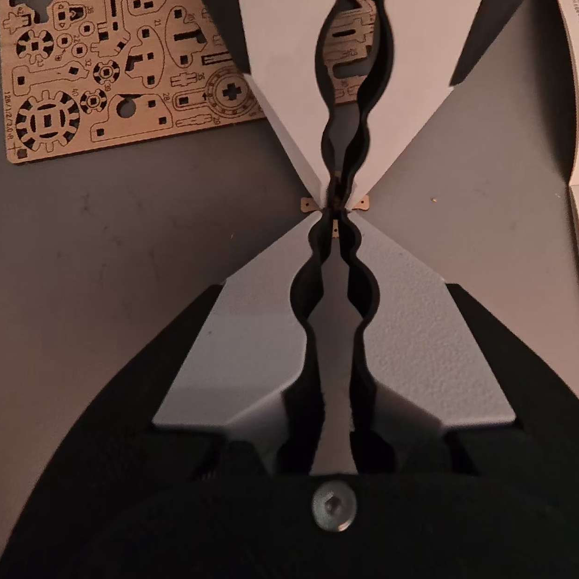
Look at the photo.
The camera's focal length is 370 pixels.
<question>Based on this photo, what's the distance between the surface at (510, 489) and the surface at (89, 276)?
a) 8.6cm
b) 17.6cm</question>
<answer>b)</answer>
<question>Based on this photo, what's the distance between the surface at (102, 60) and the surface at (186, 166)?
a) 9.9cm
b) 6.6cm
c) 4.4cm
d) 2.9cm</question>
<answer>b)</answer>
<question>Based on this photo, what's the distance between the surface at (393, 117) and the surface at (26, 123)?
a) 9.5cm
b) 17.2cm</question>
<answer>b)</answer>
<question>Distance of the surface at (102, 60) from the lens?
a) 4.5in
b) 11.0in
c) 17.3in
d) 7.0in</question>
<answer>d)</answer>
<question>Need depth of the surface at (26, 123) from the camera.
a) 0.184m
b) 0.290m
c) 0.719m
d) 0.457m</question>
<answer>a)</answer>
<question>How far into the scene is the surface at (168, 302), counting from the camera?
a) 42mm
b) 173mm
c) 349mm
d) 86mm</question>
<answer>b)</answer>
